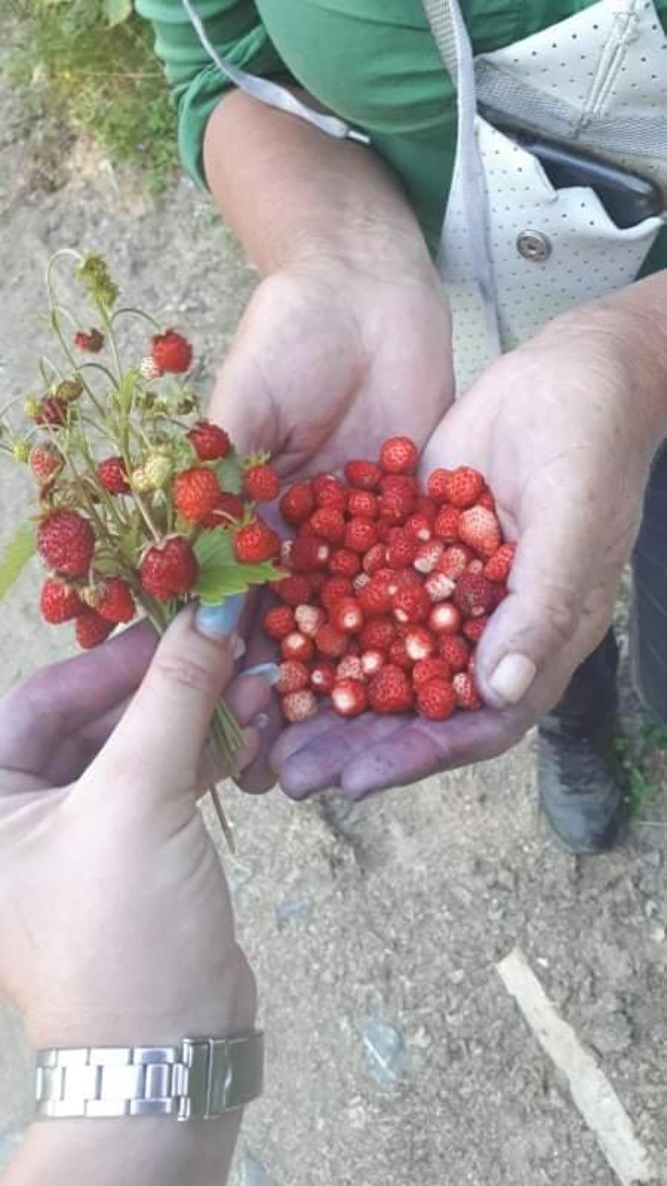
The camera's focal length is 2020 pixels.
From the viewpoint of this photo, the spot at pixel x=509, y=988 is one hundred fifty-seven centimetres away.
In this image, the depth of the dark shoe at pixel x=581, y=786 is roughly one hundred sixty centimetres.
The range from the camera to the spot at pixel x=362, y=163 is one hundred thirty-nine centimetres.
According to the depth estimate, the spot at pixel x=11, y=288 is two hundred twenty centimetres from the camera.
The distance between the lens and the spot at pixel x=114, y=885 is one hundred four centimetres.
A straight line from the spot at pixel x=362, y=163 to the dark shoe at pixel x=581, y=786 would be fifty-three centimetres long.
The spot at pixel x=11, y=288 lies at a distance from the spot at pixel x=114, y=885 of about one hundred twenty-eight centimetres.
